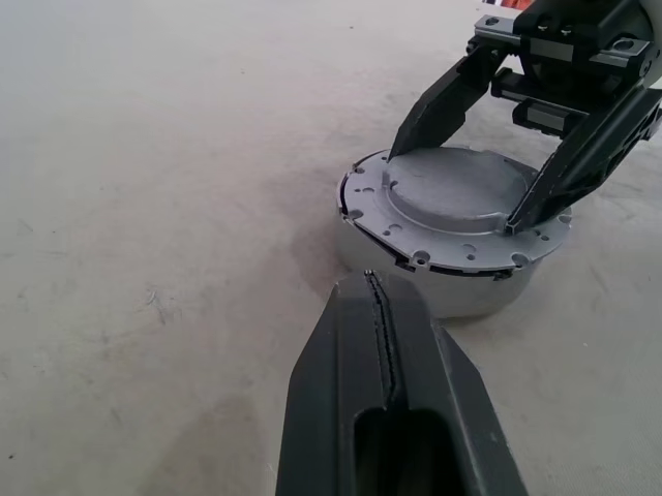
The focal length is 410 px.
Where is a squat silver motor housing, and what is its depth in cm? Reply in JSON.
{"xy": [424, 214], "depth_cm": 15.8}
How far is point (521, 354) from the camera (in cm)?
15.2
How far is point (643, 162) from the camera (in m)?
0.267
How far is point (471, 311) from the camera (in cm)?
15.8
